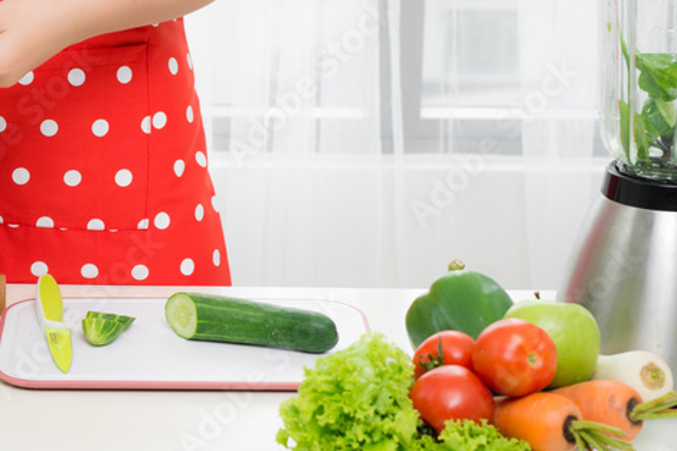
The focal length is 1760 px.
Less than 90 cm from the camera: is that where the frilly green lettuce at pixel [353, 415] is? No
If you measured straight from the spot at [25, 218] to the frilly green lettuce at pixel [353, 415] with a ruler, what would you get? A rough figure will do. 63 cm or so.
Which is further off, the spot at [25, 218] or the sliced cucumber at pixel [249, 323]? The spot at [25, 218] sits farther back.
